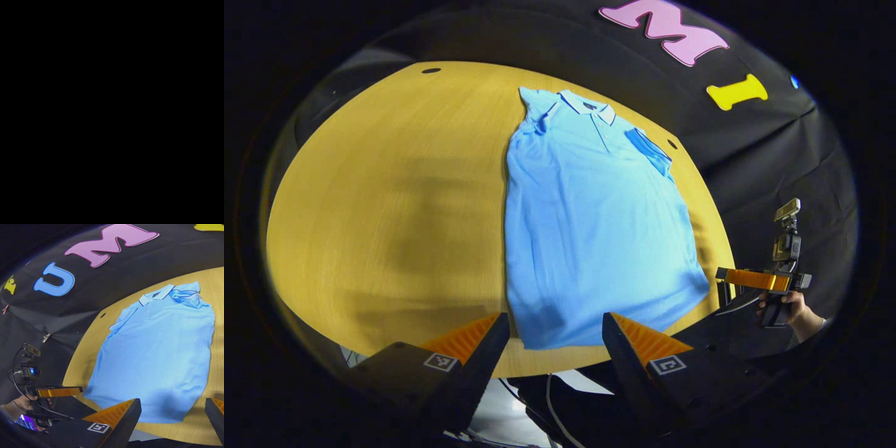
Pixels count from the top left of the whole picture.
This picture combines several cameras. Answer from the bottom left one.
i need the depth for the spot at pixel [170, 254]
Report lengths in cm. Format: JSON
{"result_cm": 45.6}
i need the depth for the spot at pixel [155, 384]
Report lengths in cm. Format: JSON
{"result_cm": 24.6}
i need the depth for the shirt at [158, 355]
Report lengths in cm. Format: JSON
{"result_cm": 29.3}
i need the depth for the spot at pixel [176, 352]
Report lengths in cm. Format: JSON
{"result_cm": 25.5}
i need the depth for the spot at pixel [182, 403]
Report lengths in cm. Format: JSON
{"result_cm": 17.5}
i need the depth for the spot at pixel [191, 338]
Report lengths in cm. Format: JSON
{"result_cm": 24.4}
